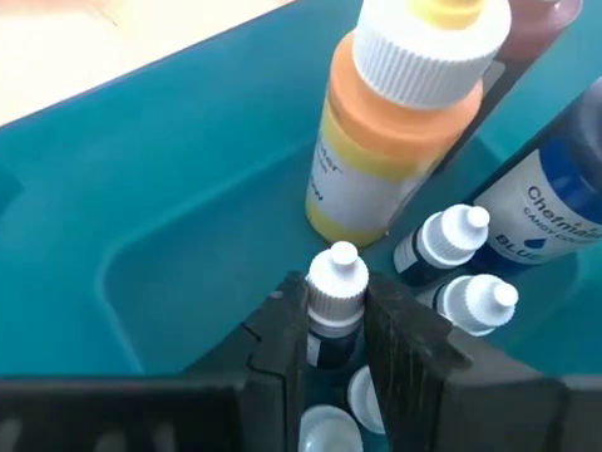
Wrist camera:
Q: I want to know how far the small bottle at pixel (337, 274) is from the camera.
A: 9.6 cm
Q: I want to know how far the white cap at pixel (332, 320) is from the camera.
A: 10.1 cm
Q: I want to know how far the teal box at pixel (53, 237) is from the camera.
A: 11.9 cm
Q: I want to know how far point (183, 320) is from the camera.
A: 14.2 cm
Q: I want to know how far point (404, 268) is from the camera.
A: 14.5 cm
Q: I want to know how far point (79, 261) is from the camera.
A: 13.3 cm
